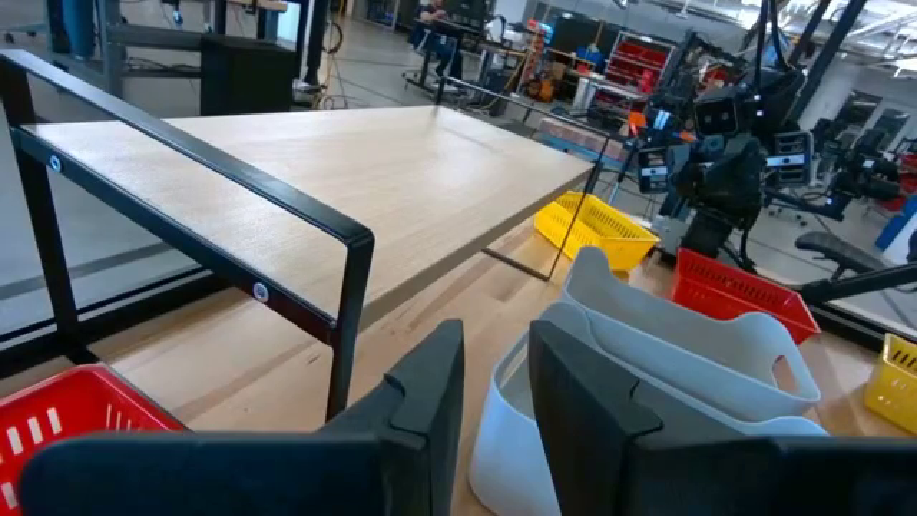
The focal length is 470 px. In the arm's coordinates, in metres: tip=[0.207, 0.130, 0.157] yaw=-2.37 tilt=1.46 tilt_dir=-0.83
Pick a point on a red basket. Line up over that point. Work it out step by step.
Red basket: at (83, 402)
Spot straight below the gripper: below the image
Error right in the image ≈ -0.159 m
Error up in the image ≈ 0.073 m
Image right, in the arm's axes = (cos(yaw), sin(yaw)) = (cos(-2.37), sin(-2.37)) = (-0.717, -0.697)
Image up, in the arm's axes = (-sin(yaw), cos(yaw)) = (0.697, -0.717)
Move = error right × image right + error up × image up = -0.159 × (-0.717, -0.697) + 0.073 × (0.697, -0.717) = (0.165, 0.058) m
New position = tip + move = (0.207, 0.130) + (0.165, 0.058) = (0.372, 0.188) m
Length of the move = √(0.165² + 0.058²) = 0.175 m
Already lined up (within 0.02 m)? 0.175 ≥ 0.02, so no
